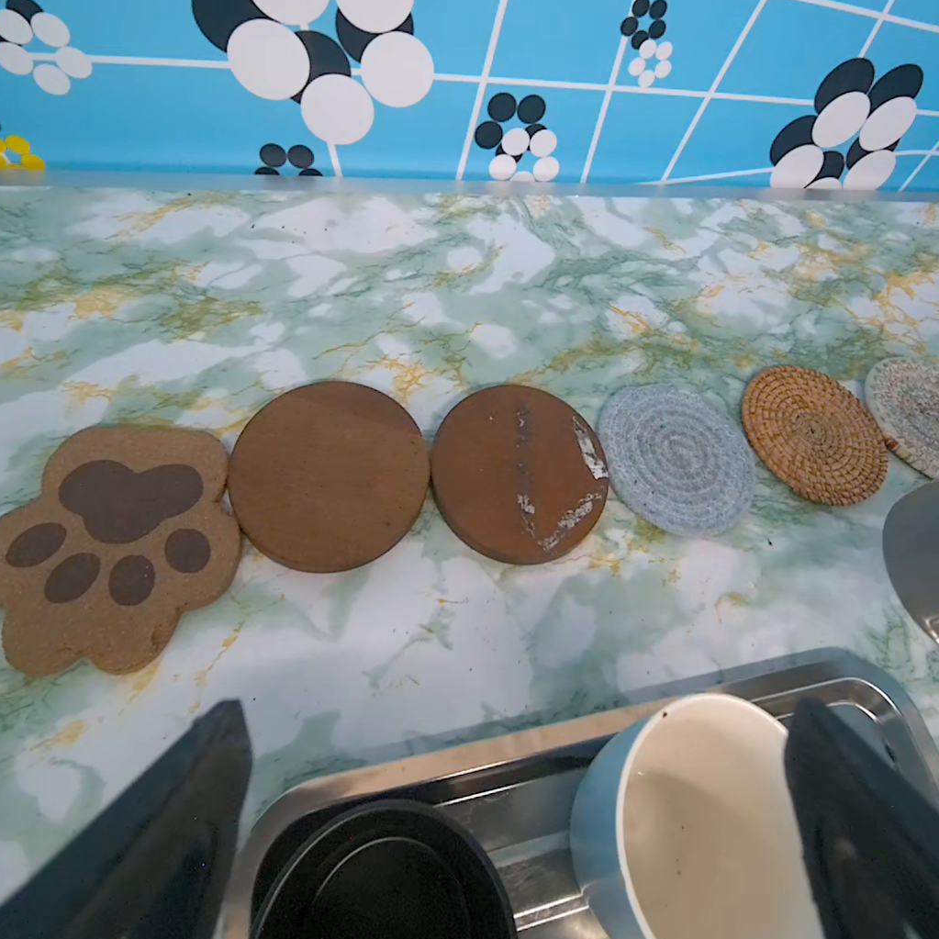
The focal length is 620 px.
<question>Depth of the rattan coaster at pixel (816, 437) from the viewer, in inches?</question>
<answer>Maybe 17.2 in.</answer>
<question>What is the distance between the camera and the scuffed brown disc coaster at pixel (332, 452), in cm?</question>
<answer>Looks like 35.6 cm.</answer>
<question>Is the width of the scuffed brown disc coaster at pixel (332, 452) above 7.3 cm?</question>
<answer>Yes</answer>
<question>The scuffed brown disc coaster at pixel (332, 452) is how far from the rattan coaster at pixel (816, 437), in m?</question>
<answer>Roughly 0.328 m in a straight line.</answer>
